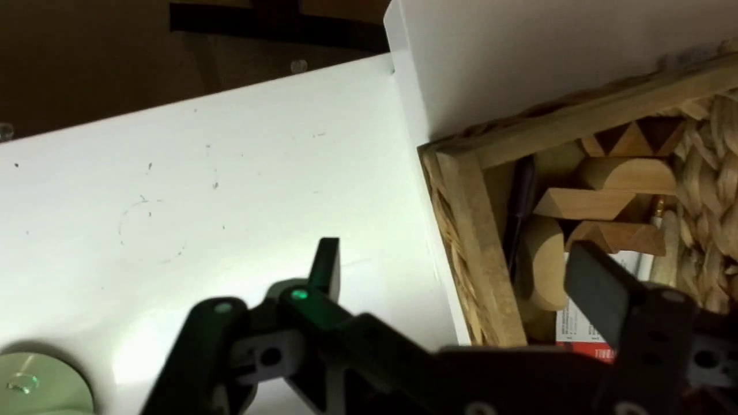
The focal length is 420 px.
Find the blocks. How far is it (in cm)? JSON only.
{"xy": [585, 203], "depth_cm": 29.3}
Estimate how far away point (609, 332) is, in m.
0.13
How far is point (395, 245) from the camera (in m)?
0.54
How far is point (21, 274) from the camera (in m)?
0.48
